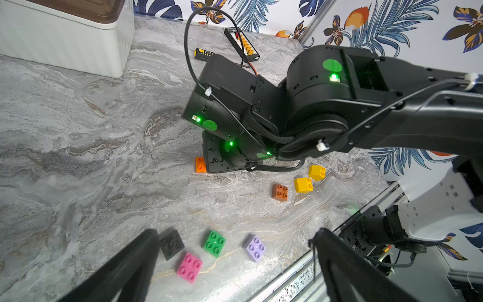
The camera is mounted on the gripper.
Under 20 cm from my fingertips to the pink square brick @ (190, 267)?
no

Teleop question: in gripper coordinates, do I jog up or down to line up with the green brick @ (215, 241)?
down

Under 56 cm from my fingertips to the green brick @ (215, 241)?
yes

